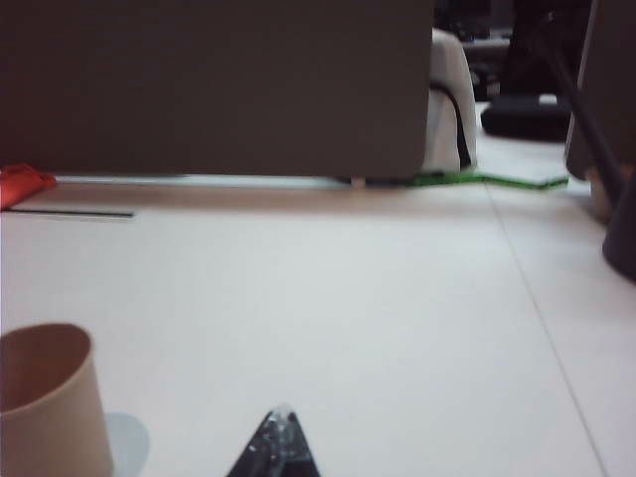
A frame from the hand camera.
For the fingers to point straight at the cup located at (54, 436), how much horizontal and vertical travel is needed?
5.4 inches to the left and 5.3 inches down, then it's aligned.

